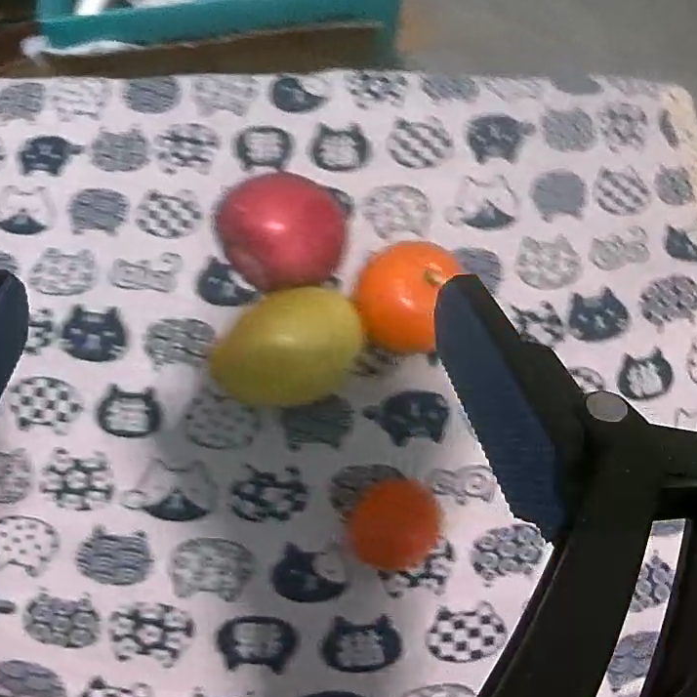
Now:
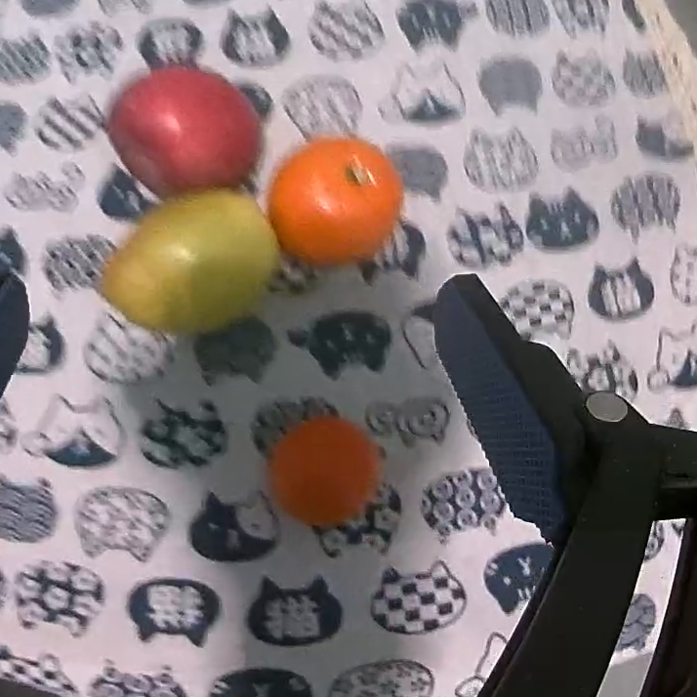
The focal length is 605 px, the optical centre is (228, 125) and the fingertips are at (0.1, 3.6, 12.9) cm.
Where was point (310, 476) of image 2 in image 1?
[378, 530]
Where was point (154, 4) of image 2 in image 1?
[249, 109]
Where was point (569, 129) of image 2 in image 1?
[607, 235]
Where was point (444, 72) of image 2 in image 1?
[502, 183]
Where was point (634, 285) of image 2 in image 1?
[656, 371]
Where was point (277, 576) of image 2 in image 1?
[348, 614]
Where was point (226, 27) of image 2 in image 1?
[315, 136]
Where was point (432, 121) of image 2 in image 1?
[491, 226]
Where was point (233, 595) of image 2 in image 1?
[309, 630]
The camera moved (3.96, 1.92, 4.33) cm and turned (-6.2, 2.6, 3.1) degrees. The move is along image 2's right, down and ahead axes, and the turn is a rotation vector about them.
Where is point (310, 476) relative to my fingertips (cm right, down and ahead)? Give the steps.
Same point in image 1: (378, 530)
Lens distortion: too large to triangulate
Estimated depth ≈ 20.9 cm
Right of the camera ≈ 3.3 cm
Down from the camera ≈ 14.0 cm
From the fingertips = (right, down, depth) - fingertips = (3.3, 14.0, 20.9) - (0.1, 3.6, 12.9) = (3.2, 10.4, 8.0) cm
Would the fingertips close on that exact spot? no
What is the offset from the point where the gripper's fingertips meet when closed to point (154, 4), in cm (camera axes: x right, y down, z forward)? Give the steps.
Same point in image 1: (249, 109)
Lens distortion: small
Without the rotation = (249, 109) rotated by (6.2, -2.6, -3.1) degrees = (219, 43)
Disparity in x = 219 - 154 = 65 px
Pixels from centre = 219 - 228 = -9 px
Depth = (focal length · move right - pixels from centre · move ahead) / disparity = (605 · 3.96 - (-9) · 4.33) / 65 = (2395.8 - (-38.97)) / 65 = 2434.77 / 65 = 37.5 cm
Right of the camera ≈ -4.7 cm
Down from the camera ≈ -7.6 cm
From the fingertips = (right, down, depth) - fingertips = (-4.7, -7.6, 37.5) - (0.1, 3.6, 12.9) = (-4.8, -11.2, 24.6) cm
Would the fingertips close on that exact spot? no
